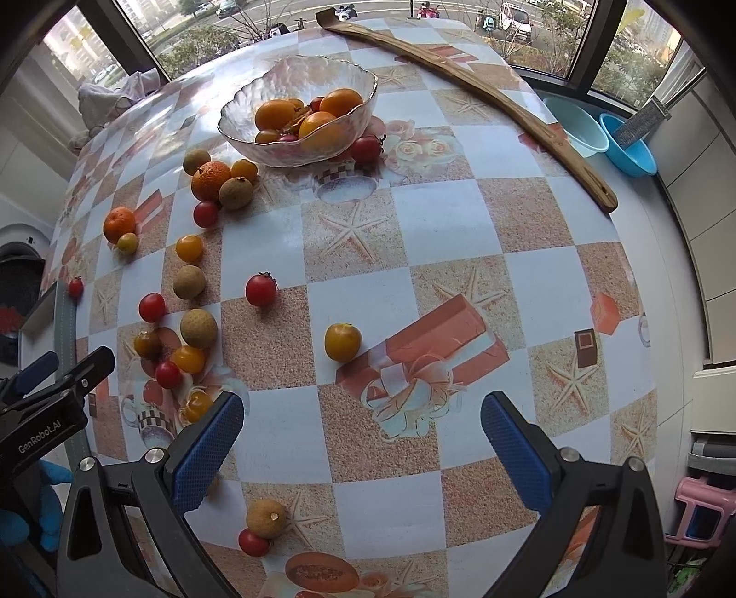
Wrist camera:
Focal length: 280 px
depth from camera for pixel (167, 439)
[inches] 6.6 in
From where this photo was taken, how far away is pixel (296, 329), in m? 0.174 m
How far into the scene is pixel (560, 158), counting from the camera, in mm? 170 mm
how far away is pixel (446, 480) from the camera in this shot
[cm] 14.4 cm
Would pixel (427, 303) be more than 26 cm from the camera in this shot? No
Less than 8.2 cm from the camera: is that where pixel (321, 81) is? No
